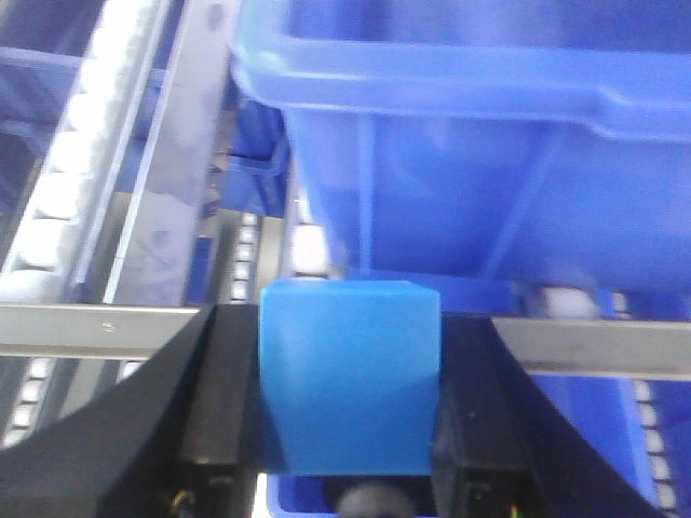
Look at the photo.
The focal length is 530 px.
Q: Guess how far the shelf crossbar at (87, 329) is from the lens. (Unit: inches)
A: 11.9 in
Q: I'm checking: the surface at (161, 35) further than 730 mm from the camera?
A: no
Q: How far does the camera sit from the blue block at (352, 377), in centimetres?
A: 9.9 cm
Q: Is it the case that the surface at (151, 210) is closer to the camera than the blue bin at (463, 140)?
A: no
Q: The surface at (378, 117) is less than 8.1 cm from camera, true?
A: no
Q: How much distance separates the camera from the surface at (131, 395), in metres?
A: 0.081 m
